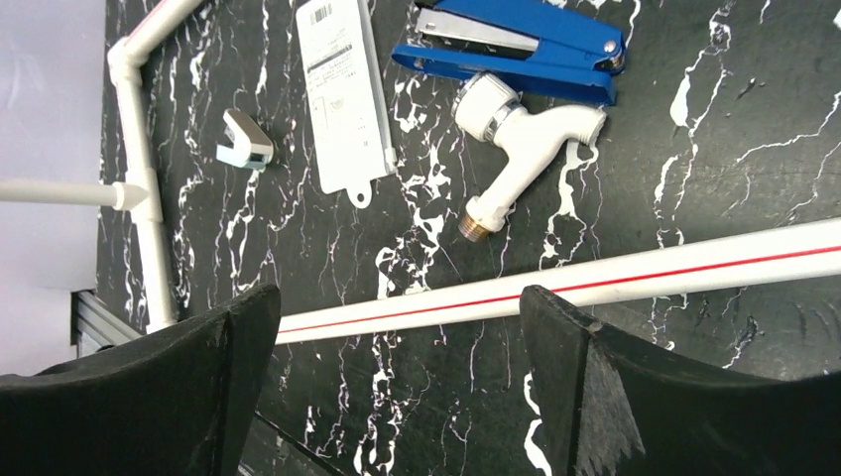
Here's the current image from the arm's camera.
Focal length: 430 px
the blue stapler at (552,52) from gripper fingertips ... 178 mm
